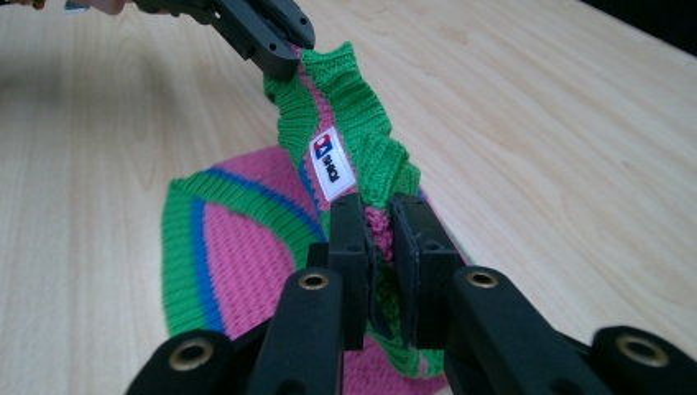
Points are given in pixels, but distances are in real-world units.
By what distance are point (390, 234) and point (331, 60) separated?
9.1cm

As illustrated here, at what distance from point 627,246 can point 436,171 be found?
0.114 meters

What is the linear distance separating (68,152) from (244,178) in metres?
0.129

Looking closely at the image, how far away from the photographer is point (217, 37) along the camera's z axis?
34.1 cm

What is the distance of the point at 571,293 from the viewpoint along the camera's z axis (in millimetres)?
181

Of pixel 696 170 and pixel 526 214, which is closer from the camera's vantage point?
pixel 526 214

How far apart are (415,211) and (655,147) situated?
26.1cm

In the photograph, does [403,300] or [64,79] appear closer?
[403,300]

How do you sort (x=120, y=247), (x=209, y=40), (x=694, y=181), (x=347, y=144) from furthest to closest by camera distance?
(x=209, y=40) → (x=694, y=181) → (x=120, y=247) → (x=347, y=144)

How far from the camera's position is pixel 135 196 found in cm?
21.5

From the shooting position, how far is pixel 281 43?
0.154 m

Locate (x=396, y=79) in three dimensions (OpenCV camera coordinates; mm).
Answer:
(41, -98, 299)

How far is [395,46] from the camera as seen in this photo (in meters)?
0.334

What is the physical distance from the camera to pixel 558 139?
256mm

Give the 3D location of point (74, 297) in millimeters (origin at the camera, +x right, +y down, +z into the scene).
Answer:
(-135, 49, 175)

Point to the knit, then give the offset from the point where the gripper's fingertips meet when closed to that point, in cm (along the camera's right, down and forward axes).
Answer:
[239,254], offset (-6.5, 2.3, 7.4)

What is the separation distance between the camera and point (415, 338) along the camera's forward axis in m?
0.076

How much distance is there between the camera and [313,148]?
0.154 m
